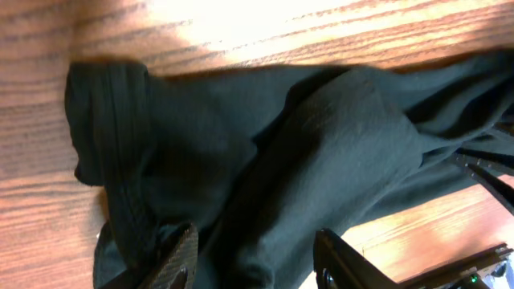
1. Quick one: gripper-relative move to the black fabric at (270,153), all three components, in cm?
0.8cm right / 0.4cm up / 5.8cm forward
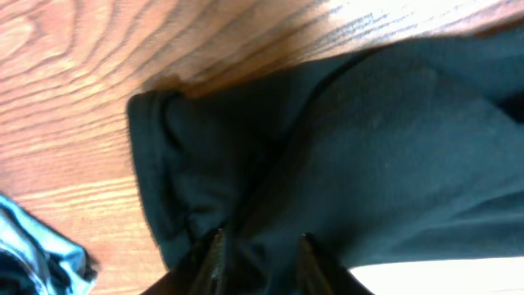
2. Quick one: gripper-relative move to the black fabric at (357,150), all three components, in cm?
4.3cm right / 2.0cm up / 3.5cm forward
